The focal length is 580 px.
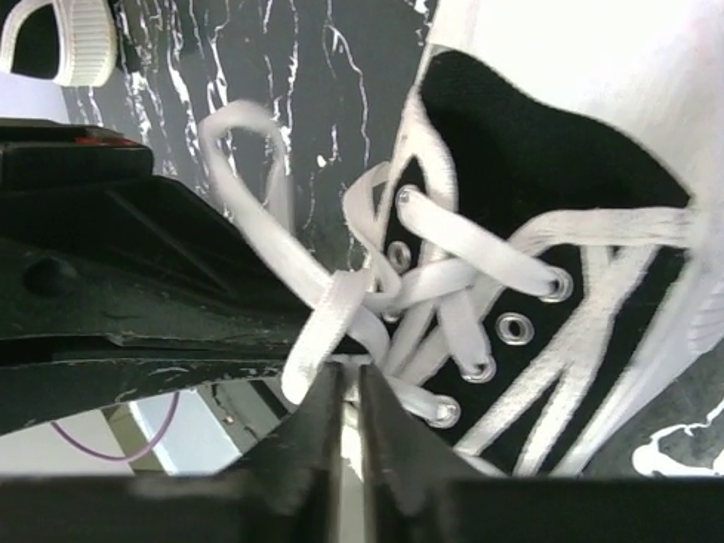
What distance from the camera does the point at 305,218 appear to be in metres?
0.310

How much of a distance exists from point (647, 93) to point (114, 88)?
475 mm

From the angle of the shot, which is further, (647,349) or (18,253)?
(647,349)

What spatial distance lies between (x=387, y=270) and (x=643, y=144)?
0.069 m

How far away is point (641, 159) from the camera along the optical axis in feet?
0.384

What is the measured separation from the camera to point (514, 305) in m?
0.142

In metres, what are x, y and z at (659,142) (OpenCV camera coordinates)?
(0.058, -0.025, 0.113)

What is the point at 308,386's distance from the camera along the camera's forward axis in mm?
119

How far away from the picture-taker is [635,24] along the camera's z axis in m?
0.110

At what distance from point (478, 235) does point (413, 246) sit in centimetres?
2.1

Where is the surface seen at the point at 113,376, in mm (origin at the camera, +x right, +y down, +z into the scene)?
(-56, 24, 129)

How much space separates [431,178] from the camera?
0.148 m

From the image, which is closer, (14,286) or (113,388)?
(14,286)

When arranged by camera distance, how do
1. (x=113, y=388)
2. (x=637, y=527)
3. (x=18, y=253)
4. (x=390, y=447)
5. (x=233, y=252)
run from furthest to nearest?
(x=233, y=252), (x=113, y=388), (x=18, y=253), (x=390, y=447), (x=637, y=527)

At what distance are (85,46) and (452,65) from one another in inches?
14.62

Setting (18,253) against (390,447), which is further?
(18,253)

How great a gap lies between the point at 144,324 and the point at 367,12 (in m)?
0.152

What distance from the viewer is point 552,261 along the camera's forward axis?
13.4 cm

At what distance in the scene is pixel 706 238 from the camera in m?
0.116

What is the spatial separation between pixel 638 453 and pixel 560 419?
0.063m

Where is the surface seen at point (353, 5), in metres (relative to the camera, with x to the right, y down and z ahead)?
(-0.003, -0.101, 0.224)

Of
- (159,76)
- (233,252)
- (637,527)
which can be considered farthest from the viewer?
(159,76)

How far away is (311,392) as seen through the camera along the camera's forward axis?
0.113 m
